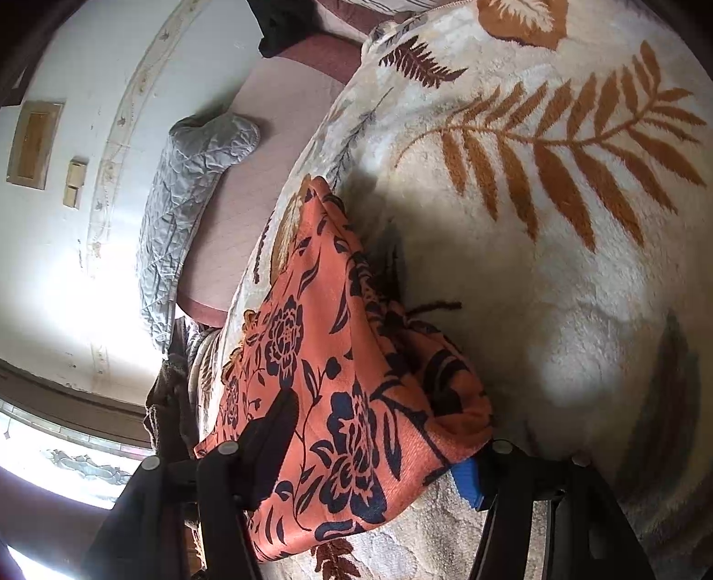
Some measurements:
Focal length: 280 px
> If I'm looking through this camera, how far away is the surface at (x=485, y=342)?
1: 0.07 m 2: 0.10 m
2
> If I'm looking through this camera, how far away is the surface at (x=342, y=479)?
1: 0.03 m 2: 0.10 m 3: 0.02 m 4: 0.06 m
2
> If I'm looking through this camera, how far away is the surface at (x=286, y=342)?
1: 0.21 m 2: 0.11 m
1
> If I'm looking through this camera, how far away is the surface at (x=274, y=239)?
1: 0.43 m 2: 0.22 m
1
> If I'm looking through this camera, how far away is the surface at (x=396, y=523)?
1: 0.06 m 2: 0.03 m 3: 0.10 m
3
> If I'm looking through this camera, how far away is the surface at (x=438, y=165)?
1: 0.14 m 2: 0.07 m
1
